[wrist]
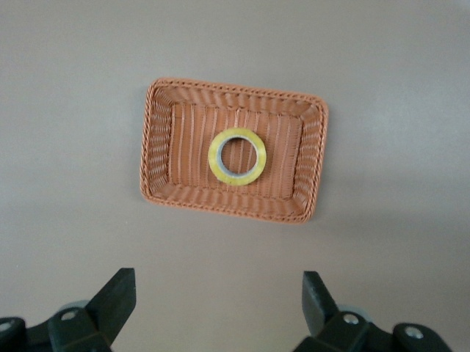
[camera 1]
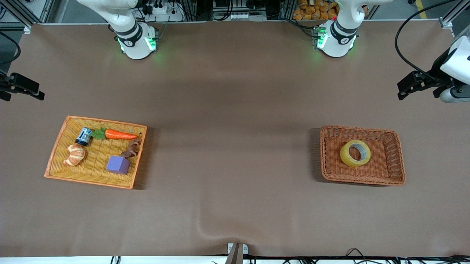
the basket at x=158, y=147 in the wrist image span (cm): 34.5
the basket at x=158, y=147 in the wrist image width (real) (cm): 24.1
